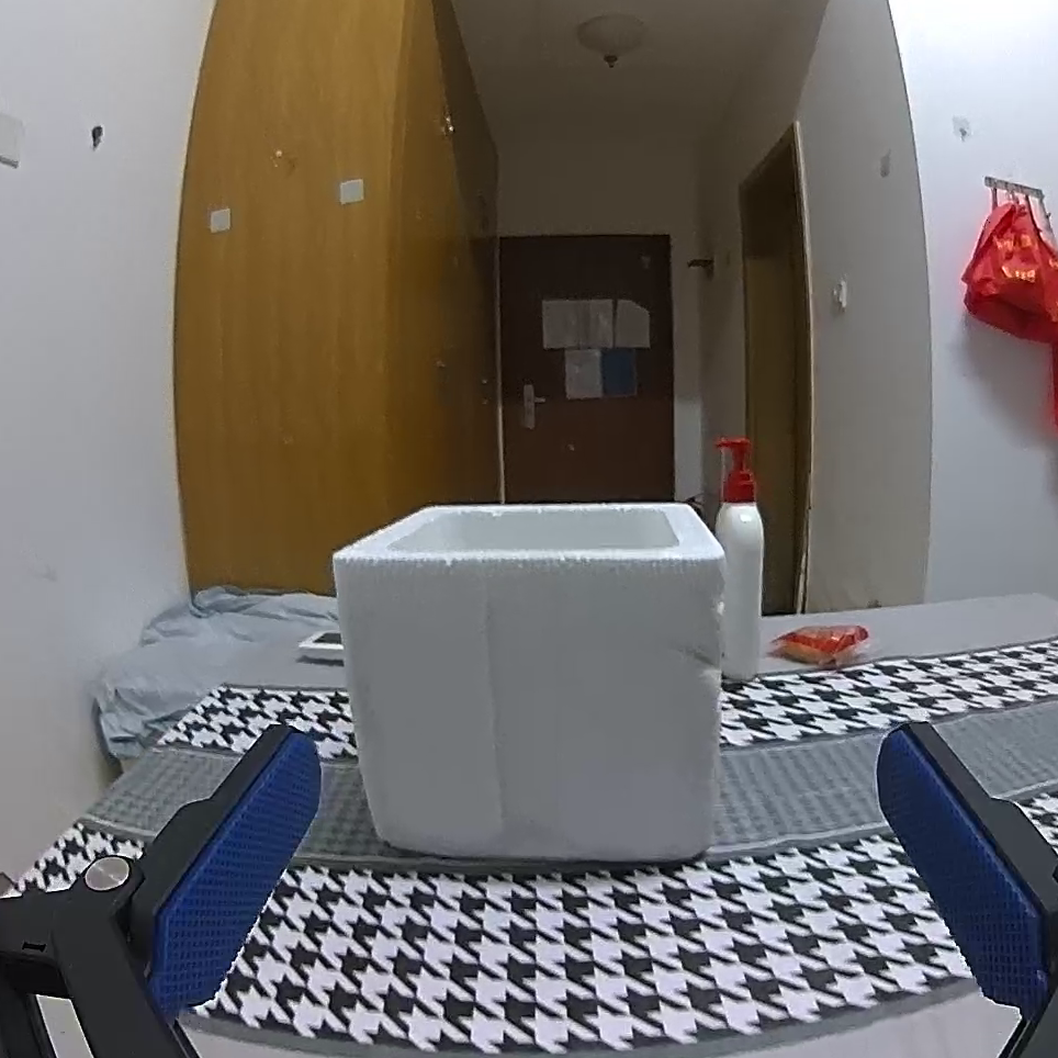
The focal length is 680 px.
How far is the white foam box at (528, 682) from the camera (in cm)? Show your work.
True size ~ 17.3 cm
Opposite edges: (349, 682), (718, 682)
Size in pixels = 718 - 349 = 369 px
Depth = focal length * true size / size in pixels = 680 * 17.3 / 369 = 31.9 cm
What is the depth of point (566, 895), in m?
0.294
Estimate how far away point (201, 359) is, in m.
1.443
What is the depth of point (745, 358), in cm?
296.0
